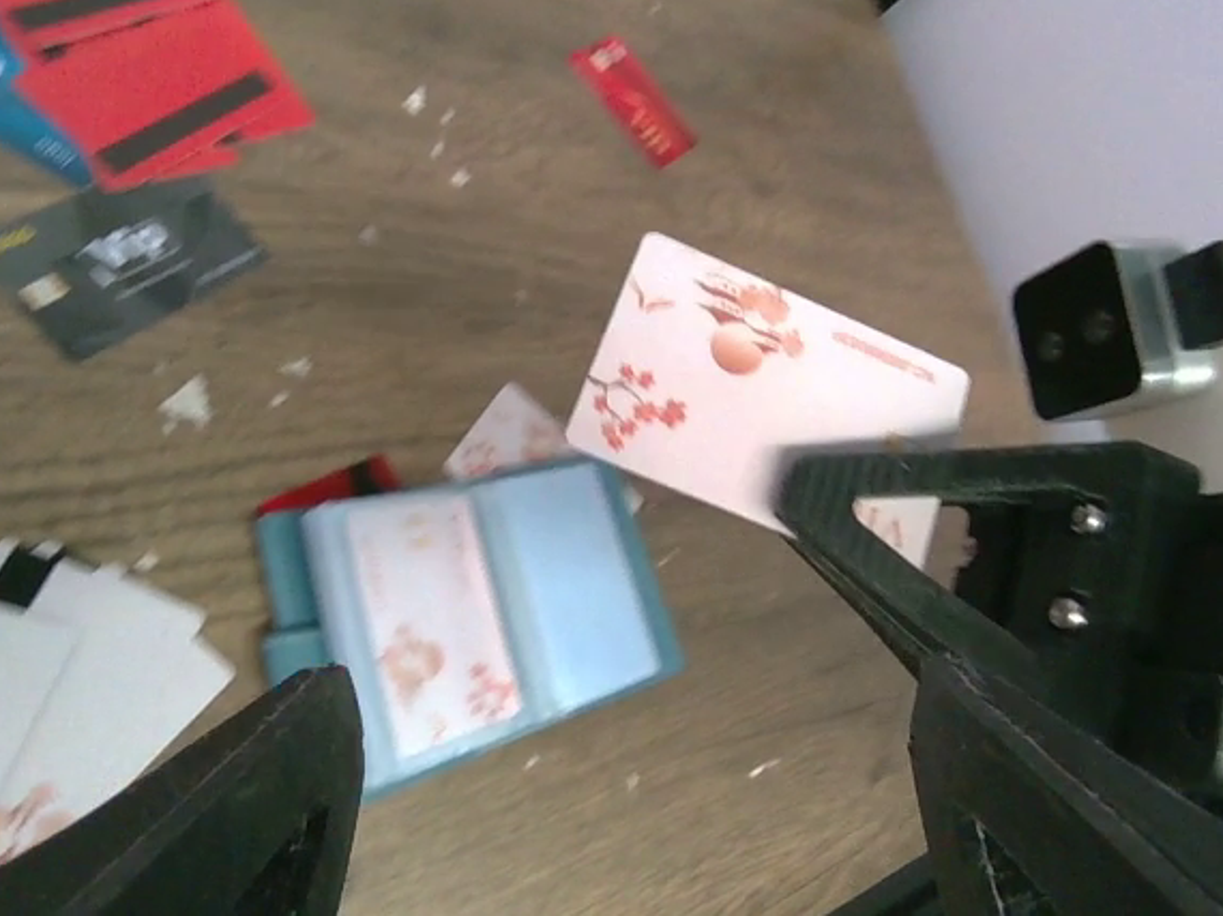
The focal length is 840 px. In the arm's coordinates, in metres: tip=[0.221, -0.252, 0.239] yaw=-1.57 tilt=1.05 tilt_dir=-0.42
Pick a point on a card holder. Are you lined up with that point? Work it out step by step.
Card holder: at (578, 610)
Where the gripper would land if lowered straight down: (211, 797)
Error right in the picture ≈ 0.124 m
Error up in the picture ≈ 0.074 m
Picture right, in the arm's axes = (cos(yaw), sin(yaw)) = (cos(-1.57), sin(-1.57)) = (0.001, -1.000)
Picture up, in the arm's axes = (-sin(yaw), cos(yaw)) = (1.000, 0.001)
Move = error right * picture right + error up * picture up = 0.124 * (0.001, -1.000) + 0.074 * (1.000, 0.001) = (0.074, -0.124) m
Target = tip + move = (0.221, -0.252) + (0.074, -0.124) = (0.295, -0.376) m
Distance to move = sqrt(0.074^2 + (-0.124)^2) = 0.144 m
Lined up (within 0.02 m)? 0.144 >= 0.02, so no
